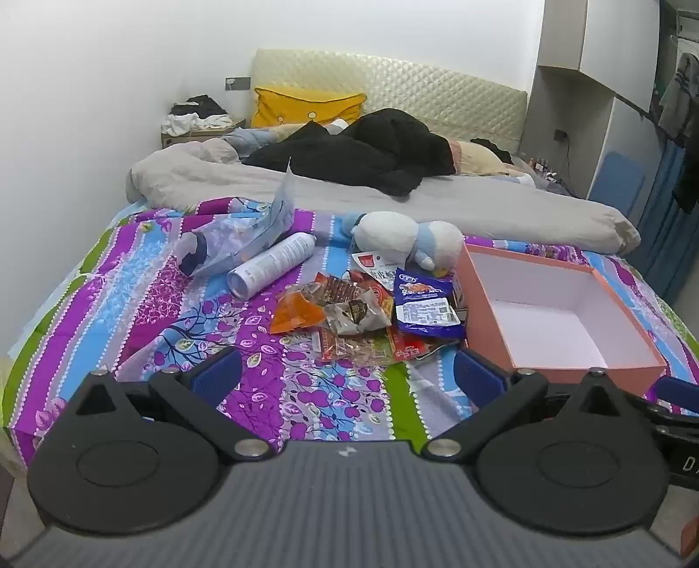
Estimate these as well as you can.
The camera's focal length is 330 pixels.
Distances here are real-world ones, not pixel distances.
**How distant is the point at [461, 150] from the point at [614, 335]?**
104.2 centimeters

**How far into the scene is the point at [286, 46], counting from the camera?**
167.3 centimeters

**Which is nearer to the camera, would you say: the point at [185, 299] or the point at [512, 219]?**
The point at [185, 299]

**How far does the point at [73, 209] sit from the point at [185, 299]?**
94.0 centimeters

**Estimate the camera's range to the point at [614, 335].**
47.9 centimeters

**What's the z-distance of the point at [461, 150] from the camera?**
128.8 centimeters

